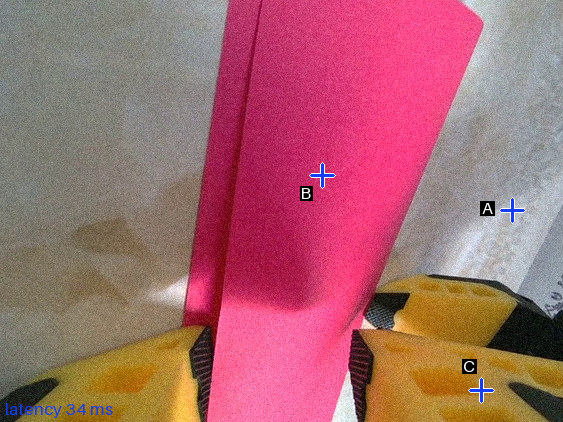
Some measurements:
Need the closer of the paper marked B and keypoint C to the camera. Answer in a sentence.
In the comparison between the paper marked B and keypoint C, the closer to the camera is keypoint C.
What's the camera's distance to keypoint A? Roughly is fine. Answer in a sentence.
In this image, the depth of keypoint A is roughly 290 millimeters.
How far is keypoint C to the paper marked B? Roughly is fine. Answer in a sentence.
The paper marked B lies at a distance from keypoint C of about 61 millimeters.
